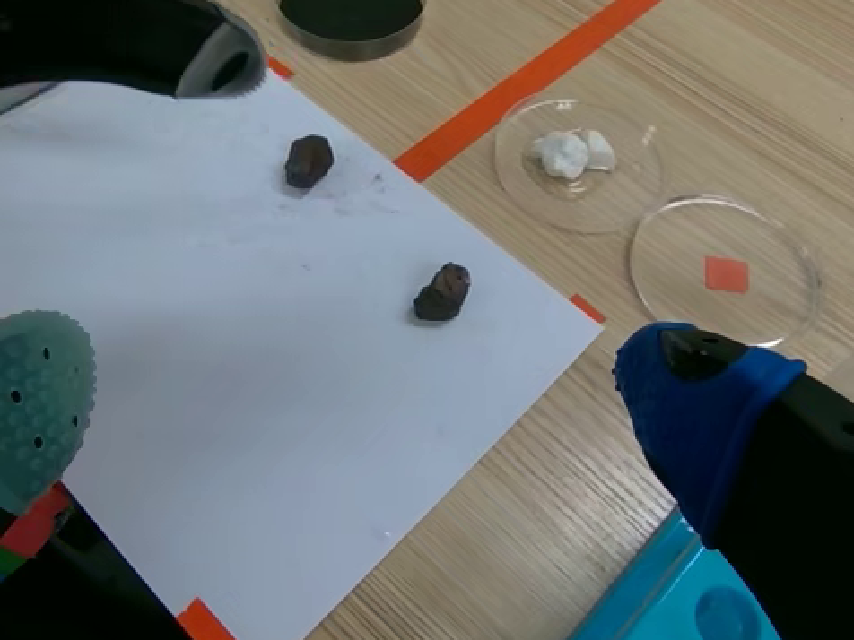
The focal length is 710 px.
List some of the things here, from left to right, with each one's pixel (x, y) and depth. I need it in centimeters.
dark brown rock: [311, 158], 34.3 cm
dark brown rock: [444, 298], 30.9 cm
white chunk: [560, 155], 35.9 cm
clear petri dish: [594, 203], 36.1 cm
white chunk: [601, 156], 36.4 cm
clear petri dish: [716, 264], 34.8 cm
red square piece: [722, 273], 34.6 cm

